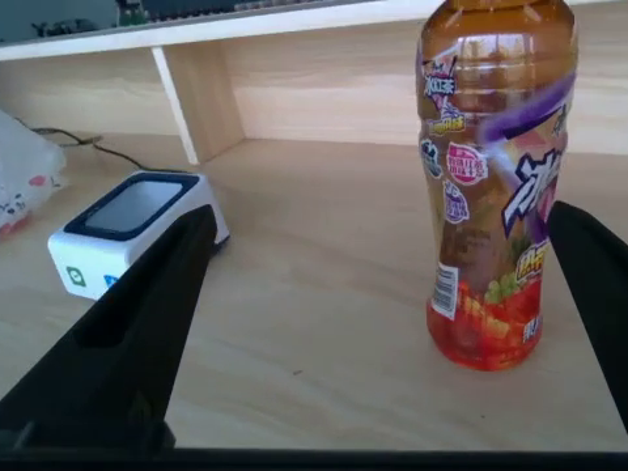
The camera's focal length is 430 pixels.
<question>Is the point at (500,353) farther from the camera than the bottle seen at (499,196), or is it the other way around?</question>
<answer>The point at (500,353) lies farther out.</answer>
<question>depth from camera for the point at (518,310)
Answer in millimeters. Roughly is fine.</question>
<answer>208 mm.</answer>
<question>Please report the distance between the lens and the point at (208,79). Answer in millimeters. Roughly is fine.</question>
<answer>601 mm or so.</answer>
<question>Determine whether the point at (160,288) is positioned farther from the camera than the point at (359,385).</question>
<answer>no</answer>
<question>Along the viewing direction, how far away is the point at (245,228)? Answer in millimeters. Roughly is fine.</question>
<answer>I'd say 458 mm.</answer>
<question>Could you tell me how far apart the point at (500,353) and the bottle seen at (499,196) really are? Answer in millimeters. Roughly is fine.</question>
<answer>They're about 97 mm apart.</answer>
<question>Can you estimate how far the point at (160,288) is from the point at (208,79)? Answer in millimeters. Roughly is fine.</question>
<answer>Approximately 570 mm.</answer>
<question>Tell me how far into the scene the point at (351,242) sits, measured from the camera. Answer in millimeters. Roughly is fine.</question>
<answer>Roughly 396 mm.</answer>
